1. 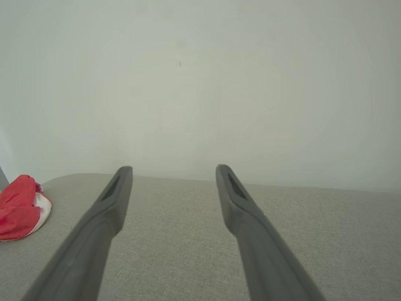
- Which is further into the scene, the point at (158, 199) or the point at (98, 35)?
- The point at (98, 35) is the farther one.
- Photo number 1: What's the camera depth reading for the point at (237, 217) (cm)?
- Somewhere near 8.4 cm.
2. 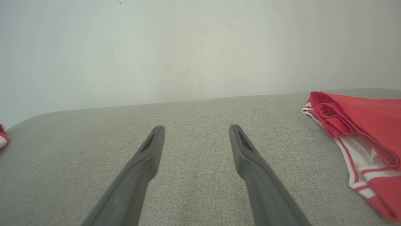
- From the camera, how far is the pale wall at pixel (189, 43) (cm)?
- Estimated at 47.9 cm.
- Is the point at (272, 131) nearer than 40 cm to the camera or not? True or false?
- true
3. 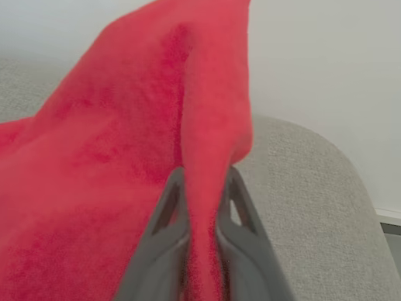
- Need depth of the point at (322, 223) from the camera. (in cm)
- About 29.3 cm from the camera.
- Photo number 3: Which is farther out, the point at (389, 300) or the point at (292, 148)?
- The point at (292, 148) is more distant.
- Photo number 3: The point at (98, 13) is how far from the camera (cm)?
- Its depth is about 41.9 cm.
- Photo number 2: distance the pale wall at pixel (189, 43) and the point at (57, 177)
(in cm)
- roughly 42.4 cm
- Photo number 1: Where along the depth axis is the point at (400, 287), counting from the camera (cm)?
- 18.3 cm, roughly.
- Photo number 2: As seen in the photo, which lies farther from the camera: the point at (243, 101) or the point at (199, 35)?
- It would be the point at (199, 35).
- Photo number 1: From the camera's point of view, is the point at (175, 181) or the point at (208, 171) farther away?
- The point at (208, 171), I'd say.
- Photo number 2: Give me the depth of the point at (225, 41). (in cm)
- 46.0 cm.
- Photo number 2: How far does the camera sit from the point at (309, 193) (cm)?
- Close to 14.7 cm.
